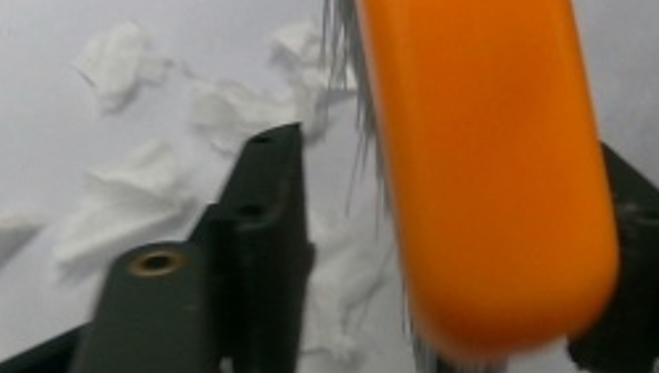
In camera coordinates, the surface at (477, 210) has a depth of 7.2 centimetres.
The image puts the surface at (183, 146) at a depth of 22.9 centimetres.
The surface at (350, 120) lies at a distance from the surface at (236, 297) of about 15.4 centimetres.
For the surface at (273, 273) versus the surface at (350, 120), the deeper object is the surface at (350, 120).
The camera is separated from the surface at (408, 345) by 16.9 centimetres.
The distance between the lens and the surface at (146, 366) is 6.5 centimetres.
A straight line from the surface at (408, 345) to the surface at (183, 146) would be 11.8 centimetres long.
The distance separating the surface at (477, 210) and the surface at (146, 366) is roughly 4.3 centimetres.
